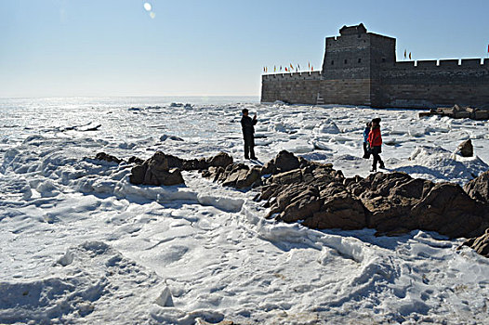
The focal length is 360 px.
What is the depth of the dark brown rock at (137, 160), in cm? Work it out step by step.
Endpoints: (128, 158), (143, 161)
Physical size ≈ 34.4 cm
Apparent size = √((143 - 128)² + (161 - 158)²) = 15 px
Distance = focal length × physical size / apparent size = 360 × 34.4 / 15 = 825.6 cm
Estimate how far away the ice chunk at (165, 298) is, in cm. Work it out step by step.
Endpoints: (166, 286), (166, 307)
Physical size ≈ 16.5 cm
Apparent size = 307 - 286 = 21 px
Distance = focal length × physical size / apparent size = 360 × 16.5 / 21 = 282.9 cm
